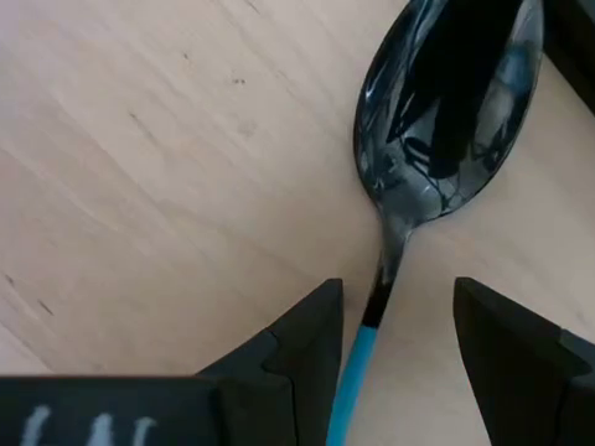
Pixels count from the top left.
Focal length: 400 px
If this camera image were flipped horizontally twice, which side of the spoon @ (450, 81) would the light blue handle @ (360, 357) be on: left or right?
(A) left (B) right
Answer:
A
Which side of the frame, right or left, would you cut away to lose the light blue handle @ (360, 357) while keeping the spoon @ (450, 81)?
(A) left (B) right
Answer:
A
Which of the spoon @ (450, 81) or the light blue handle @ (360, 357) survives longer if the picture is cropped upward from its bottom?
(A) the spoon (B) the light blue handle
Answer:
A
